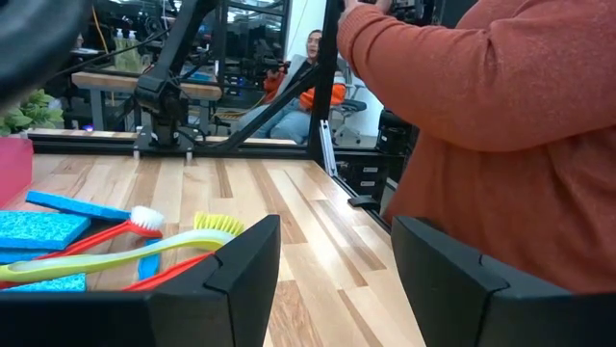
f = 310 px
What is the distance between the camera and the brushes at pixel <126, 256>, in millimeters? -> 333 millimeters
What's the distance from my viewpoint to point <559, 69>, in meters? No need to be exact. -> 0.26 meters
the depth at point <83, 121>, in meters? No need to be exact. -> 2.47 meters
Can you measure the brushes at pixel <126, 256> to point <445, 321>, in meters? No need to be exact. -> 0.35 meters
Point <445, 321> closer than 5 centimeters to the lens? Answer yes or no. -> No
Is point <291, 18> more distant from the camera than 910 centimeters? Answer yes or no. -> No
